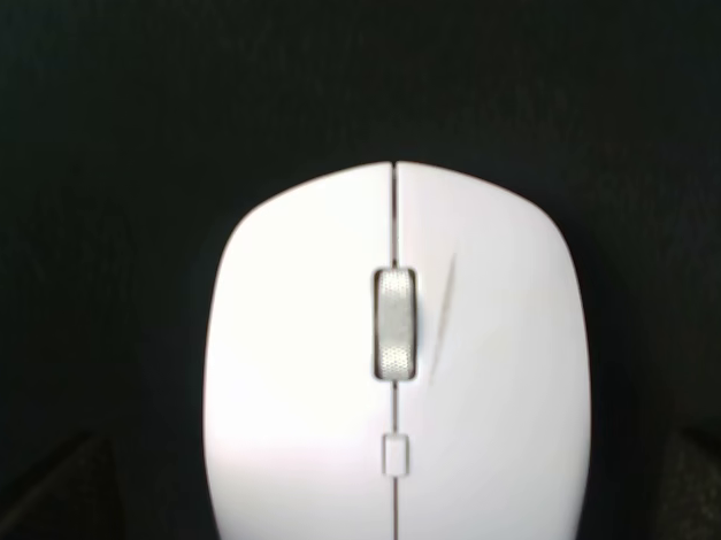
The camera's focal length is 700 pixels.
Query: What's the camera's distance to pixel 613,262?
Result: 0.125 meters
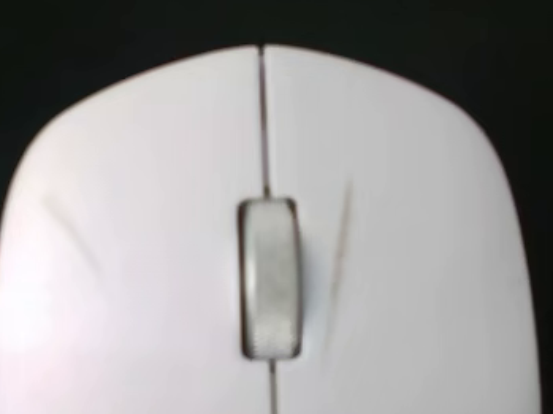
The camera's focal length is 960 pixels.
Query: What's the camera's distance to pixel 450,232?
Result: 0.105 meters
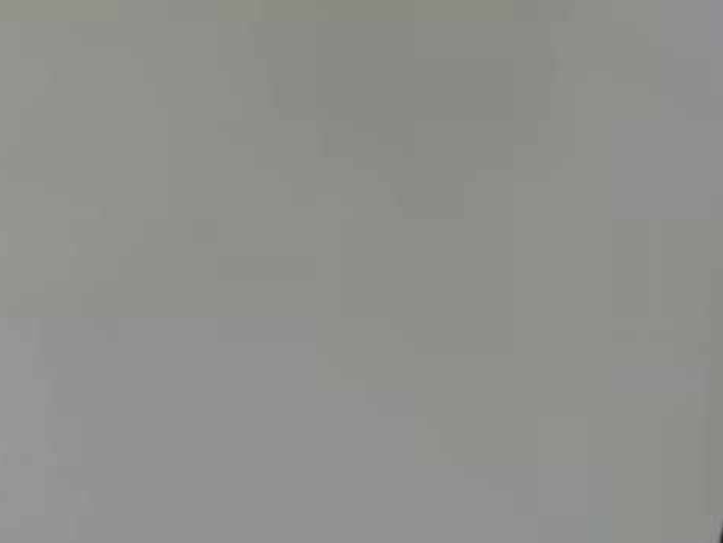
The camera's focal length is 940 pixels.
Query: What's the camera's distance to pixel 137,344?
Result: 0.437 meters
